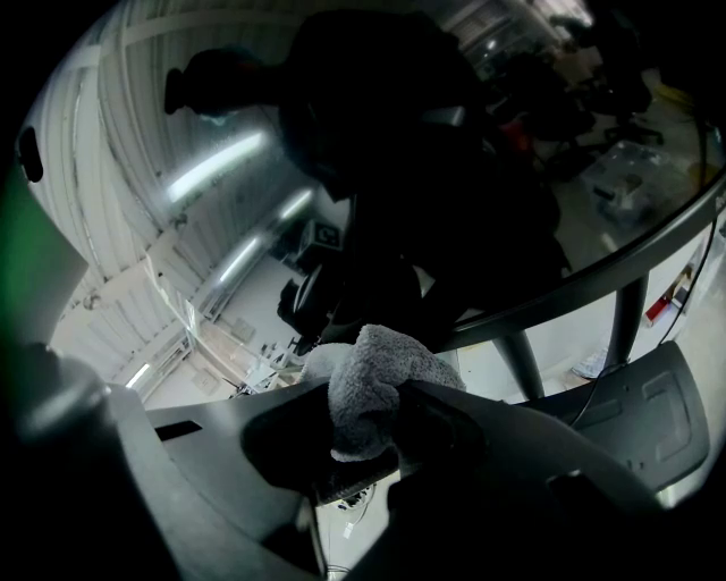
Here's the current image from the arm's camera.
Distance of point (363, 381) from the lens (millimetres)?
77 mm
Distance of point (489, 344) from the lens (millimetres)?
475 mm
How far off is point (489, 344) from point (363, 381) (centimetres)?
57.9 cm
